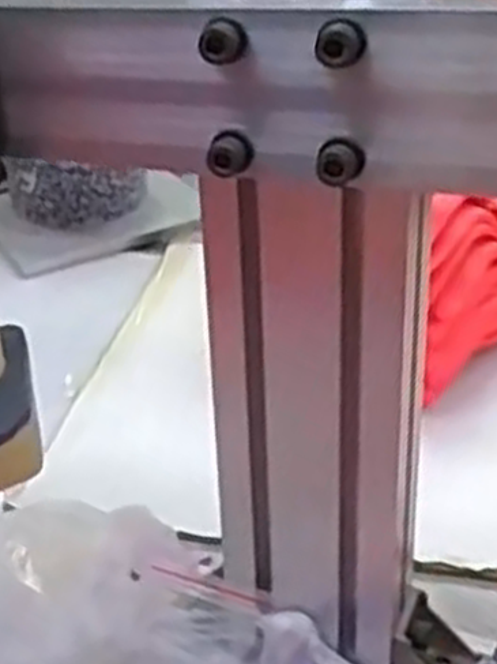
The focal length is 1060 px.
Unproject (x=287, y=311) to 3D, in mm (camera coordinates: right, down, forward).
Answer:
(15, -8, 424)

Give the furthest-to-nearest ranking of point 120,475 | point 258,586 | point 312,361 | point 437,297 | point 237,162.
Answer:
point 120,475 > point 437,297 > point 258,586 > point 312,361 > point 237,162

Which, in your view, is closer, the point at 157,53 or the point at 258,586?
the point at 157,53

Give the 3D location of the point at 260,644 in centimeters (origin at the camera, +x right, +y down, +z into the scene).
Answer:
(0.5, 14.8, 50.7)

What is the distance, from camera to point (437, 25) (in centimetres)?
33.8

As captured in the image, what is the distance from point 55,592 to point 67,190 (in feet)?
1.773

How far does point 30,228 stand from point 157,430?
31.8 centimetres

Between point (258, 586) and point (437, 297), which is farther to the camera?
point (437, 297)

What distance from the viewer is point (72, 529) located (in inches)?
21.58

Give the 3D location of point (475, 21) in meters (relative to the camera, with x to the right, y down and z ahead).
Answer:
(0.068, -0.094, 0.334)

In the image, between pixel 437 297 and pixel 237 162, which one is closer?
pixel 237 162

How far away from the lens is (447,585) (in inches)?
22.38

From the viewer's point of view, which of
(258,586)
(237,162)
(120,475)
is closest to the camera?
(237,162)

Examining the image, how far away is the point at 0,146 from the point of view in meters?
0.411

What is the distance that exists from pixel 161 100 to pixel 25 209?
597 mm

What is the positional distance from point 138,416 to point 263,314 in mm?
388

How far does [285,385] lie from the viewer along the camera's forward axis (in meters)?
0.441

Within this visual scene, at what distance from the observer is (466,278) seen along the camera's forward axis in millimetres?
701

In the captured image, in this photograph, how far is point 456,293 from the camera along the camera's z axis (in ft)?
2.297

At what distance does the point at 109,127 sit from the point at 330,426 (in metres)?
0.155

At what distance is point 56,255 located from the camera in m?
0.986

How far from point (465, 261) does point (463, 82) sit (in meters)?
0.362

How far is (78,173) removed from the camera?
0.983 m
